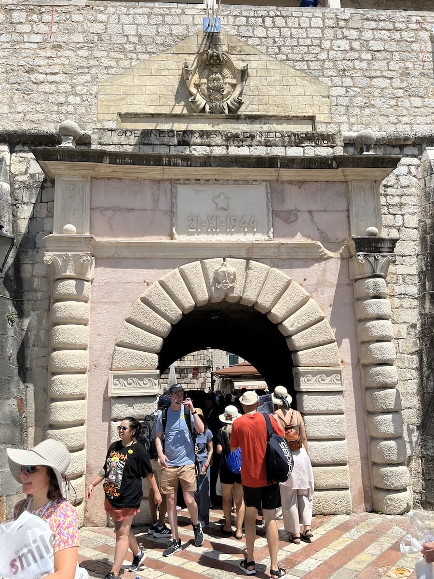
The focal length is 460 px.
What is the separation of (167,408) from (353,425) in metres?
2.59

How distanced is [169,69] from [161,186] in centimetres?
288

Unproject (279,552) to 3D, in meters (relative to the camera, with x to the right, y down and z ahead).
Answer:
(0.61, 2.55, 4.46)

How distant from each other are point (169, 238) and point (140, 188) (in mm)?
814

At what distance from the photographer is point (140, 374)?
18.9 ft

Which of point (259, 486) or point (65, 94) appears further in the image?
point (65, 94)

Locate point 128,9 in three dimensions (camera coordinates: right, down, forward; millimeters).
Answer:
(-1572, -4947, 8125)

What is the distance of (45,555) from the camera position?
1984 millimetres

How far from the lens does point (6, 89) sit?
7.66 m

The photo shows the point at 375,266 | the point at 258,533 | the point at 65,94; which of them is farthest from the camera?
the point at 65,94

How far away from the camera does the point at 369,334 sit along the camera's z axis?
6113 mm

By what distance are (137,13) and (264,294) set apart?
5.68m

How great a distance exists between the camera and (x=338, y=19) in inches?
332

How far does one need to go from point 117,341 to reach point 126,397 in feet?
2.35

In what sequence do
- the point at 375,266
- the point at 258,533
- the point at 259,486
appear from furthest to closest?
the point at 375,266
the point at 258,533
the point at 259,486

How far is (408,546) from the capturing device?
97.7 inches

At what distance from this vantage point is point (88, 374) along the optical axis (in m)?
5.77

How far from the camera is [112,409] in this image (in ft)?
18.5

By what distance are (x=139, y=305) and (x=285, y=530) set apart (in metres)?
3.12

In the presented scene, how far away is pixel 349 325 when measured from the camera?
6.30m

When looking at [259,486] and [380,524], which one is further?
[380,524]

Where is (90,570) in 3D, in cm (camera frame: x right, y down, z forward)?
(-112, 247, 405)

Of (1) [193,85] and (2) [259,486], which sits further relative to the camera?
(1) [193,85]
